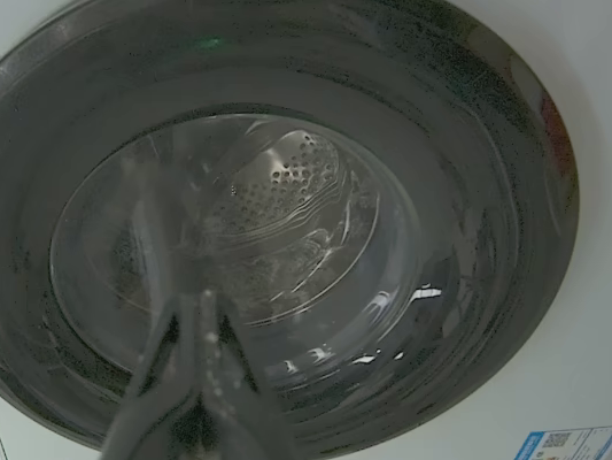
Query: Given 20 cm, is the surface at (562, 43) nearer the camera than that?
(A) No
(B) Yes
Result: A
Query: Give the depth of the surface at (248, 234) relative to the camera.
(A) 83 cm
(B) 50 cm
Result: B
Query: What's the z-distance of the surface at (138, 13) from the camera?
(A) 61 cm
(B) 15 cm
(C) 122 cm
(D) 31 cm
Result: D
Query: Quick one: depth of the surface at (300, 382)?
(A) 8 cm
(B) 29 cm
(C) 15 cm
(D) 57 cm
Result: D
